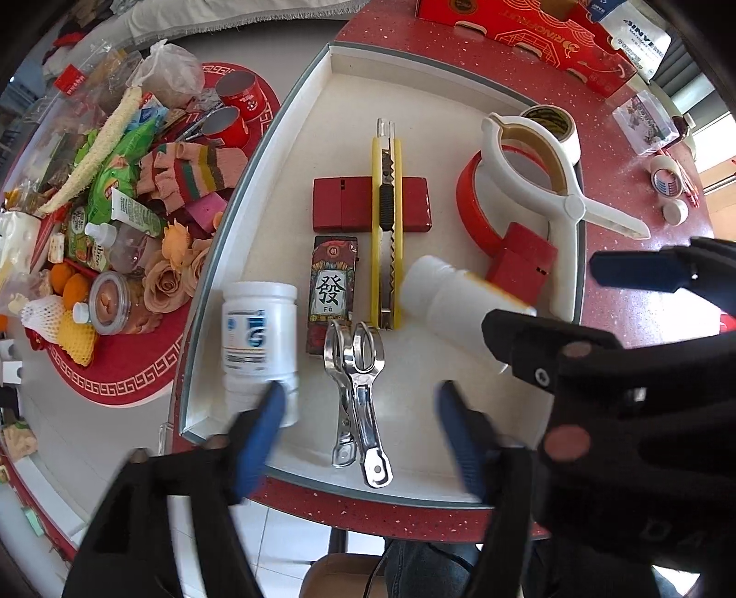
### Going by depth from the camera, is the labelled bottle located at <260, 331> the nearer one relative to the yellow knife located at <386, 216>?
yep

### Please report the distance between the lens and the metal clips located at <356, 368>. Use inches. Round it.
About 5 in from the camera.

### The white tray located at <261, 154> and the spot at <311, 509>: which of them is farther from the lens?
I think the spot at <311, 509>.

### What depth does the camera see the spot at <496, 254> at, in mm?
The camera is 155 mm from the spot at <496, 254>.

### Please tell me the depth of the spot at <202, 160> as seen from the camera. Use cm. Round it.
It's roughly 32 cm from the lens.

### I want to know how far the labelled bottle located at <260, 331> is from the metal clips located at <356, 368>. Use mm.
About 48 mm, straight-line.

